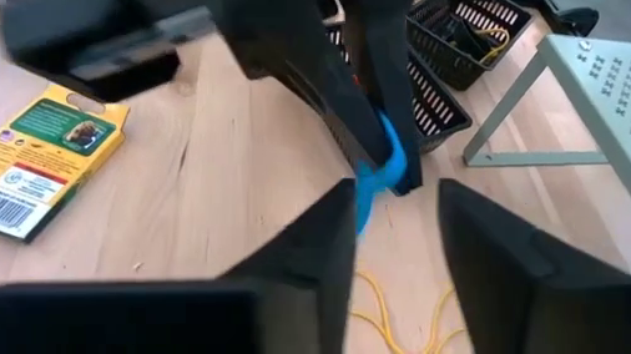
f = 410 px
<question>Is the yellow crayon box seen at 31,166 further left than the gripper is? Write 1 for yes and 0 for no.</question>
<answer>1</answer>
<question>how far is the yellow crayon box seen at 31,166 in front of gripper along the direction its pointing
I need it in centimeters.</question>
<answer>15.5 cm</answer>
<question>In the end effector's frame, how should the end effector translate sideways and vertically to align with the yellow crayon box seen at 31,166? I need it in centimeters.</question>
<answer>left: 24.2 cm; down: 6.9 cm</answer>
